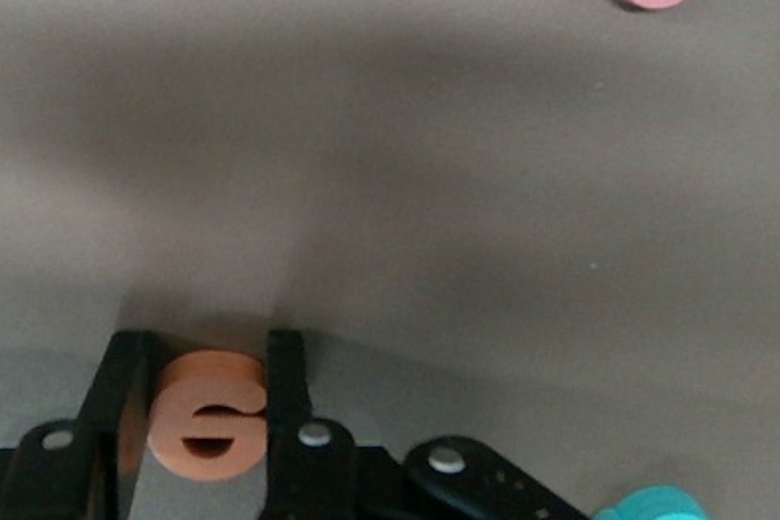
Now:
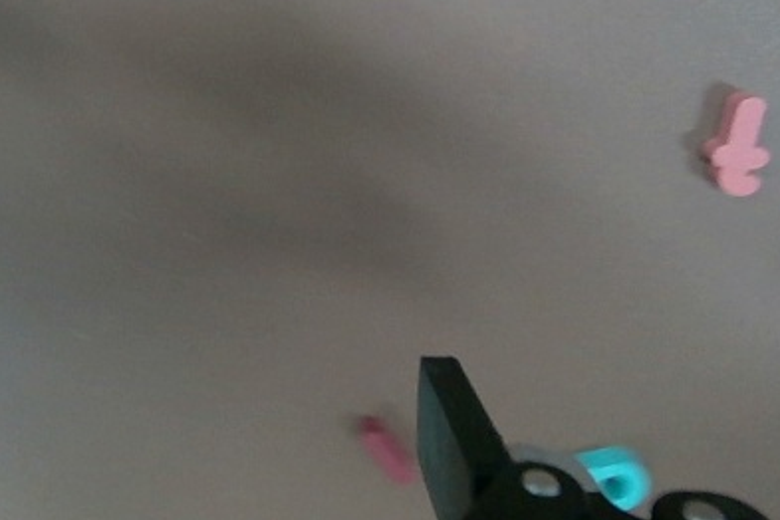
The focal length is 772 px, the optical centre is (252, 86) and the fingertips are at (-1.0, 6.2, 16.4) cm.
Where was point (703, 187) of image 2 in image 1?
[608, 10]
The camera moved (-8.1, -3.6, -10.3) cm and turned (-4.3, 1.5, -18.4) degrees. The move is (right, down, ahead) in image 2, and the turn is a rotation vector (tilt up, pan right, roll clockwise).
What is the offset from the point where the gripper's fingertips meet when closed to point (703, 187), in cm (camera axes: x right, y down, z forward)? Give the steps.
In image 1: (608, 10)
Lens distortion: small
Without the rotation = (608, 10) rotated by (4.3, -1.5, 18.4) degrees = (601, 66)
Disparity in y = 66 − 187 = -121 px
Pixels from centre = 66 − 86 = -20 px
Depth = (focal length × move down − pixels from centre × move ahead) ÷ disparity = (772 × (-3.6) − (-20) × (-10.3)) ÷ (-121) = (-2779.2 − 206) ÷ (-121) = -2985.2 ÷ (-121) = 24.7 cm
Right of the camera ≈ 14.6 cm
Down from the camera ≈ 3.3 cm
From the fingertips = (right, down, depth) − fingertips = (14.6, 3.3, 24.7) − (-1.0, 6.2, 16.4) = (15.6, -2.9, 8.3) cm
Is that point where the fingertips would close? no
